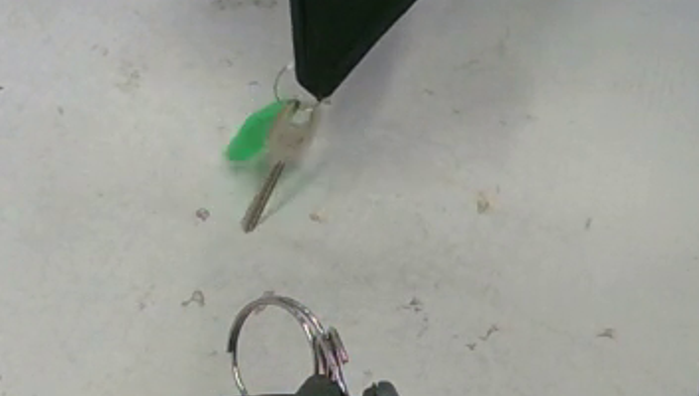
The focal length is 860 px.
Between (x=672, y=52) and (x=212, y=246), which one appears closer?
(x=212, y=246)

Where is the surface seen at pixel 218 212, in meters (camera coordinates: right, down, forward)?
(-0.049, 0.006, 0.327)

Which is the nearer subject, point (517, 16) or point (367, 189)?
point (367, 189)

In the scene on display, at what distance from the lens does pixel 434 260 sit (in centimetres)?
32.2

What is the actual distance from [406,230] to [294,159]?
55mm

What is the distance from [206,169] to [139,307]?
6.6cm

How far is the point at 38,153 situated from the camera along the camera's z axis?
1.108ft

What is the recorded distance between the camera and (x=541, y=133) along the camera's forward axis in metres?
0.366

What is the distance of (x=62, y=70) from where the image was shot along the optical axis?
366 millimetres

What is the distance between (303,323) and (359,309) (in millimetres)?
23

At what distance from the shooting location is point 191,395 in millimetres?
280

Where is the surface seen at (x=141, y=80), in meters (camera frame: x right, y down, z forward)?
(-0.086, -0.048, 0.366)

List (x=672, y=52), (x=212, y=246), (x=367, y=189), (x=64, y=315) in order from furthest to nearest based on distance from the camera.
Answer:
(x=672, y=52) → (x=367, y=189) → (x=212, y=246) → (x=64, y=315)

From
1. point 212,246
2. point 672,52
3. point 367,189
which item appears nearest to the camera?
point 212,246

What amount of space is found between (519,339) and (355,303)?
61 millimetres

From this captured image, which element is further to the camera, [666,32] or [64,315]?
[666,32]

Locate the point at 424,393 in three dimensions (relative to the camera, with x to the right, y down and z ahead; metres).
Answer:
(0.026, 0.067, 0.287)

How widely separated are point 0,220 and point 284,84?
12.6cm

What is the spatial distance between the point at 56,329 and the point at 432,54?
0.201 metres

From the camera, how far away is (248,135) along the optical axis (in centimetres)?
34.6

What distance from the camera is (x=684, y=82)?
0.395 metres

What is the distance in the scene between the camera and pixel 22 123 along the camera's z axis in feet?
1.138

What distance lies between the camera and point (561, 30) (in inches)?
16.08
